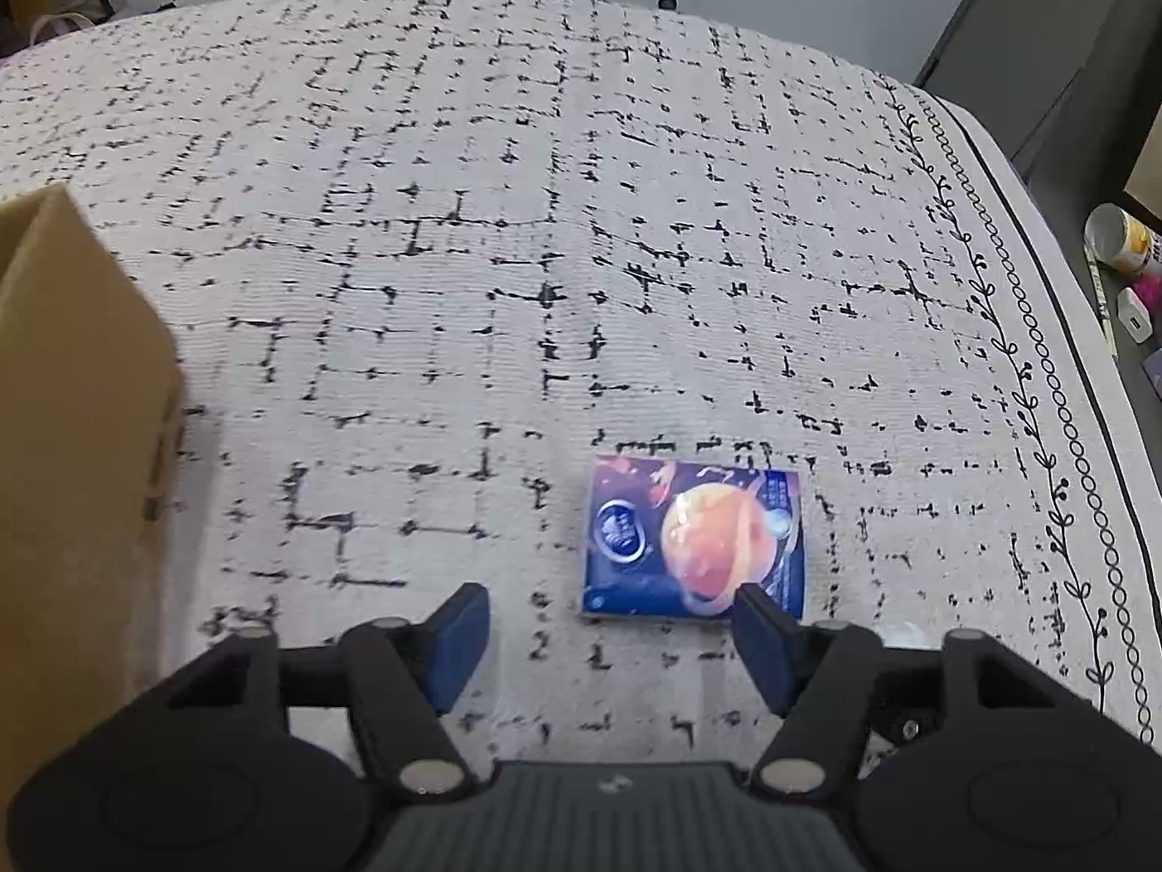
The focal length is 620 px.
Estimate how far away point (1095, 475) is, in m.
0.258
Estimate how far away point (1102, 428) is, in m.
0.272
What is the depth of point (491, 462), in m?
0.206
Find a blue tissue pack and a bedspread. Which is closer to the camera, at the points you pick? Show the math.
Blue tissue pack: at (674, 533), depth ≈ 18.8 cm
Bedspread: at (444, 249), depth ≈ 24.4 cm
Compare the depths: 18.8 < 24.4
Answer: blue tissue pack
